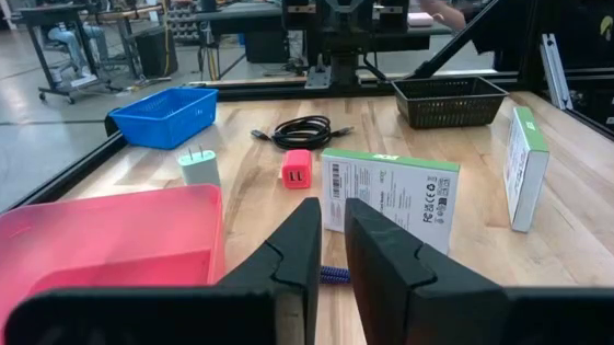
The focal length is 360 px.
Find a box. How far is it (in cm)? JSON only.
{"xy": [528, 148], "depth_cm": 30.6}
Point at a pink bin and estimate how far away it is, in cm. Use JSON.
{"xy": [138, 239], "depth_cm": 36.8}
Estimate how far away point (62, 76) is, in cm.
347.6
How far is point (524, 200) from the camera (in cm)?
32.4
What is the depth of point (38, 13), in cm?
319.9
